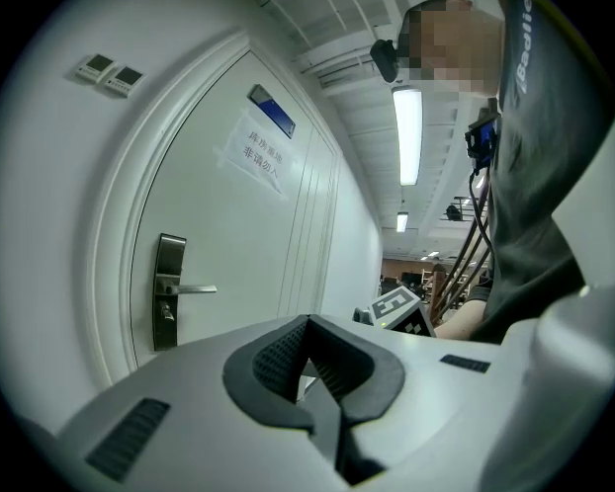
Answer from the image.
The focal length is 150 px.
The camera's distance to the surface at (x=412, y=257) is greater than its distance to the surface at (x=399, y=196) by 1.72 metres.
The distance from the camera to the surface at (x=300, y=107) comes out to 0.67 metres.
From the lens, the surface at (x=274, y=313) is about 0.65 metres away.
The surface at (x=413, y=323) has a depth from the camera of 0.14 metres.
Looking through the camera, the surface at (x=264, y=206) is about 0.57 metres away.
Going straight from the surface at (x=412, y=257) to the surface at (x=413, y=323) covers 4.92 metres.
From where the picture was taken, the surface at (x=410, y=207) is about 2.51 metres away.
